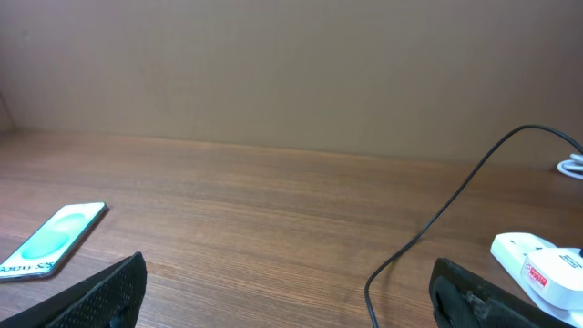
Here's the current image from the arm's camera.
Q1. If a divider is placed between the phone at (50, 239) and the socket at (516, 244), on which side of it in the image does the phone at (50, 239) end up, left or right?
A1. Left

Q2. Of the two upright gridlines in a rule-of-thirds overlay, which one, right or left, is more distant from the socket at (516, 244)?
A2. Left

